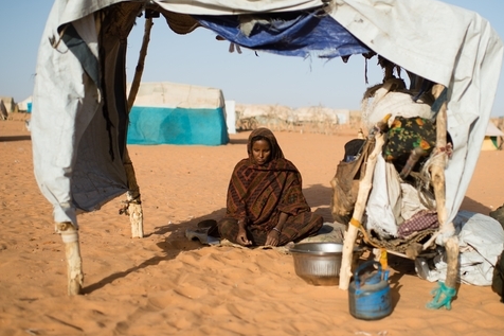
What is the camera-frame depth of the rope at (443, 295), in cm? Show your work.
Edges: (444, 282), (434, 309)
Actual span parallel to the image plane ≈ 22.7 cm
Span in the image = √((444 − 434)² + (309 − 282)²) = 29 px
Focal length ≈ 510 px
Depth = focal length × actual span ÷ span in the image = 510 × 22.7 ÷ 29 = 399.2 cm
